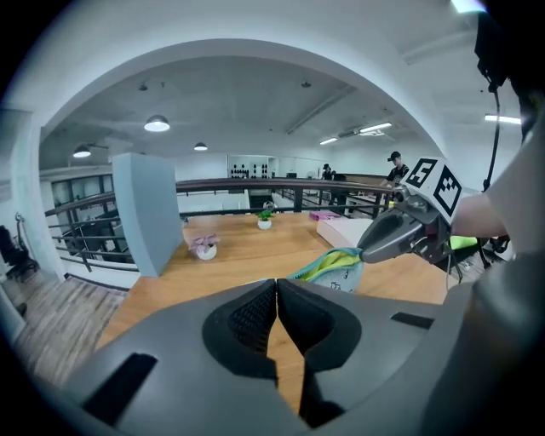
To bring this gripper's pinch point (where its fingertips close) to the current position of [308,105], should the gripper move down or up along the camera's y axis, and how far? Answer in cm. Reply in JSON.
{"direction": "up", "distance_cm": 355.8}

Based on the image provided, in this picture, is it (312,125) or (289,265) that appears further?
(312,125)

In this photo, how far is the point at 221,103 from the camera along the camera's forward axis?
2966mm

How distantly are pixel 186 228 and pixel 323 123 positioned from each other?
19.191 ft

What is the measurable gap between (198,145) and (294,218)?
17.195 feet

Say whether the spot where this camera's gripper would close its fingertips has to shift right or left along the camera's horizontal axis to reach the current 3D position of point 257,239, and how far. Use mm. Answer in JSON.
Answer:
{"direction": "left", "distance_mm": 72}

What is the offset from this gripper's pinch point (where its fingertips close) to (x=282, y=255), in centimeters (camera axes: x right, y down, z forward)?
(2.1, 7.7, 30.6)

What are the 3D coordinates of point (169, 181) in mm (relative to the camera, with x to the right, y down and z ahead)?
(-351, -119, 359)

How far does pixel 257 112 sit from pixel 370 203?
14.877 ft

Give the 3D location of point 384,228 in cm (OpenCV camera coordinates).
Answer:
(19.2, 2.1, 18.2)

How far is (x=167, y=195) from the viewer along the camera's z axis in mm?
345

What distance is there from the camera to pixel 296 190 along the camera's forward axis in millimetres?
993

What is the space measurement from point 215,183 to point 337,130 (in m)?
6.076

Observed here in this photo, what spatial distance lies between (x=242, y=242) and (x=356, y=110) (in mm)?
5020

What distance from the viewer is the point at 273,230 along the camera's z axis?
1.992ft

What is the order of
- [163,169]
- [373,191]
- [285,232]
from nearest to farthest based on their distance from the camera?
1. [163,169]
2. [285,232]
3. [373,191]

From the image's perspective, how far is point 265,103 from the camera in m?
3.216

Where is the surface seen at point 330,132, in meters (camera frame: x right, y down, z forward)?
(2.611, -3.850, 4.957)

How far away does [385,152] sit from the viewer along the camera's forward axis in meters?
3.598

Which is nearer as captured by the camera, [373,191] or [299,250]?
[299,250]

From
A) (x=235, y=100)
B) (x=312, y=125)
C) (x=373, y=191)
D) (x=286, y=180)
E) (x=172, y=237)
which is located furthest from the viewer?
(x=312, y=125)

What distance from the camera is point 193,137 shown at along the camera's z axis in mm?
4461

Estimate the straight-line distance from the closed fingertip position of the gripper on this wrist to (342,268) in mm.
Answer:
118

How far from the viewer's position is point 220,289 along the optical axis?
10.52 inches

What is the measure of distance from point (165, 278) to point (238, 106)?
190.25 inches

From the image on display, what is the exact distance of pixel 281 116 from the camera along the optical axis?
4036 mm
